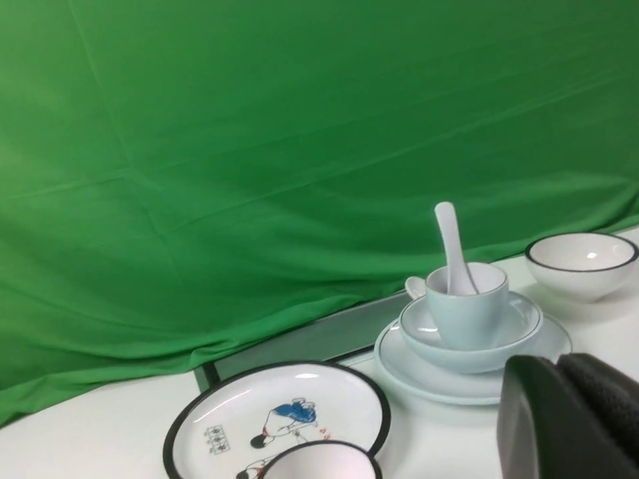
(1) Compute the depth of the point at 566,195 in camera coordinates. (Unit: mm) Roughly is fine.
Solution: 806
(2) Camera distance of the point at 235,325, in mm? Roughly is fine.
Solution: 687
(3) The point at 294,426 — depth, in mm? Roughly is fine.
Solution: 520
